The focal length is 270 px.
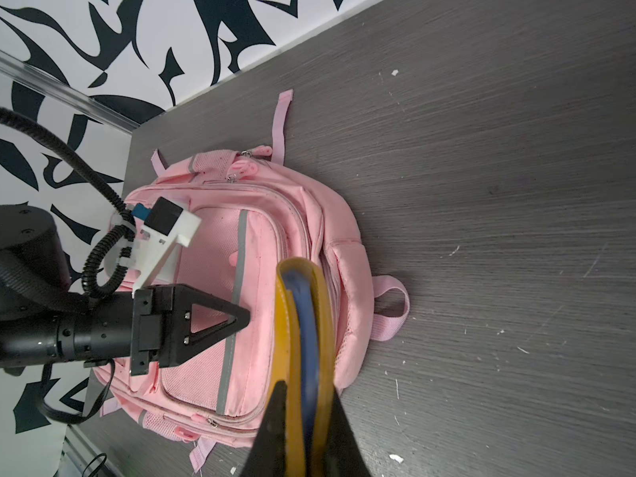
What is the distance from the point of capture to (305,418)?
0.07 meters

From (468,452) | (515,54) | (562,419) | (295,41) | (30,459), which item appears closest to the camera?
(562,419)

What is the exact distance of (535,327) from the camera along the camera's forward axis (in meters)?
0.22

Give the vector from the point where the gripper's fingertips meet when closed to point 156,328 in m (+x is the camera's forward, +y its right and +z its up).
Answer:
(0.119, -0.128, -0.018)

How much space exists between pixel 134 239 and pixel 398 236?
26.2 cm

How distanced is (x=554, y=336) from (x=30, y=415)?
37.93 inches

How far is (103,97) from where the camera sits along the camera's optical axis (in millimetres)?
641

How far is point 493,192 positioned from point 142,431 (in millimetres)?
641

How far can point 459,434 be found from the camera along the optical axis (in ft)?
0.77

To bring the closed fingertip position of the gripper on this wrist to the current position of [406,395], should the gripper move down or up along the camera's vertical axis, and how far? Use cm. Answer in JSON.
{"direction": "down", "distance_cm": 9.0}

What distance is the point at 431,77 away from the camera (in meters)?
0.30

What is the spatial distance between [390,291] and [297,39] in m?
0.41

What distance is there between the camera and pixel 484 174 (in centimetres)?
26.0

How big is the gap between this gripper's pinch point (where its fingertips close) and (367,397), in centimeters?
21.7

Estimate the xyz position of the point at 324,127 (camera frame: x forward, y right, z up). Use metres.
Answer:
(0.373, 0.007, 0.145)

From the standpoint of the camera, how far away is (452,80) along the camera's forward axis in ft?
0.96

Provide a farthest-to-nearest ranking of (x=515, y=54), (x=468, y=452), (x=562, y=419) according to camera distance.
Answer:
(x=515, y=54), (x=468, y=452), (x=562, y=419)

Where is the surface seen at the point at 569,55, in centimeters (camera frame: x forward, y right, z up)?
(24.4, 21.8, 14.9)

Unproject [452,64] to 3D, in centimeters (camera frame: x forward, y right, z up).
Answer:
(29.6, 14.4, 17.5)

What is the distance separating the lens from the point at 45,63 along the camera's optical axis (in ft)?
1.81

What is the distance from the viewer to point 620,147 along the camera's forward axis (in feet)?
0.71

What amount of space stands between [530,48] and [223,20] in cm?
43.2

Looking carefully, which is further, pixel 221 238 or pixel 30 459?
pixel 30 459

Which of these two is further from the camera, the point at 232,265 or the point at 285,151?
the point at 285,151

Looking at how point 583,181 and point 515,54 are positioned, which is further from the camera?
point 515,54

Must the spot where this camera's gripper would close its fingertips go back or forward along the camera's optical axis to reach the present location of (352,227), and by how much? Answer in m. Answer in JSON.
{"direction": "forward", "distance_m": 0.186}

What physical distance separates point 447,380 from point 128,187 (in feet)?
2.58
